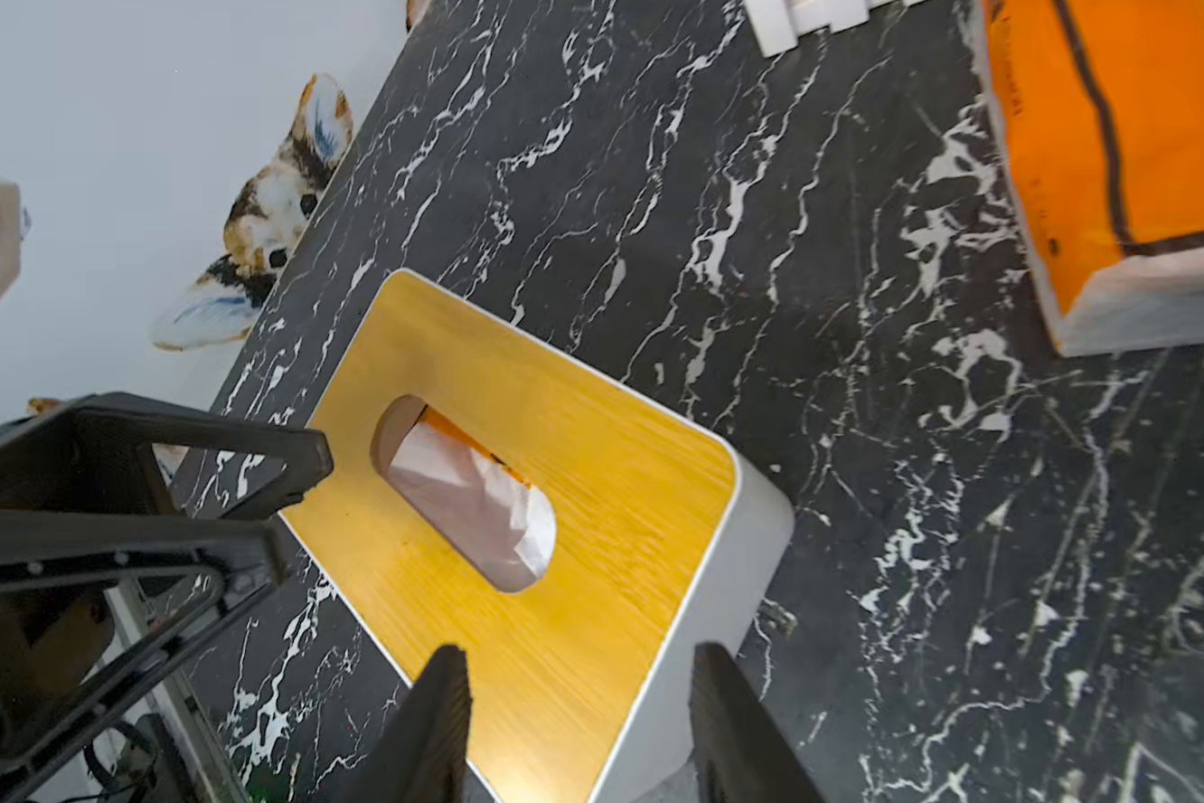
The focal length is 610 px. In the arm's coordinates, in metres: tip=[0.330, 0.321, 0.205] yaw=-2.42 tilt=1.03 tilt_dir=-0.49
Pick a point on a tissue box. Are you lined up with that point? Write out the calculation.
Tissue box: pixel (1188, 239)
Going straight down, the gripper lands at: (827, 666)
Error right in the image: about 0.128 m
Error up in the image: about 0.100 m
Image right, in the arm's axes = (cos(yaw), sin(yaw)) = (cos(-2.42), sin(-2.42)) = (-0.751, -0.661)
Image up, in the arm's axes = (-sin(yaw), cos(yaw)) = (0.661, -0.751)
Move = error right * image right + error up * image up = 0.128 * (-0.751, -0.661) + 0.100 * (0.661, -0.751) = (-0.030, -0.160) m
Target = tip + move = (0.330, 0.321) + (-0.030, -0.160) = (0.300, 0.161) m
Length of the move = sqrt((-0.030)^2 + (-0.160)^2) = 0.163 m
Lined up (within 0.02 m)? 0.163 >= 0.02, so no
